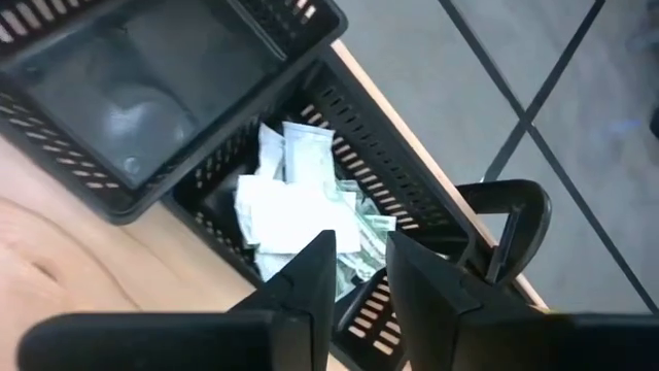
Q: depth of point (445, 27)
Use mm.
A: 1411 mm
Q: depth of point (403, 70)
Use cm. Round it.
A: 128 cm
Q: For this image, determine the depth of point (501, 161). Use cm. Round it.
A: 146 cm
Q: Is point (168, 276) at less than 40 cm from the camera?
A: yes
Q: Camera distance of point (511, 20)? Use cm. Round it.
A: 162 cm
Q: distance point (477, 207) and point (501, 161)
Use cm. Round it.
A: 129 cm
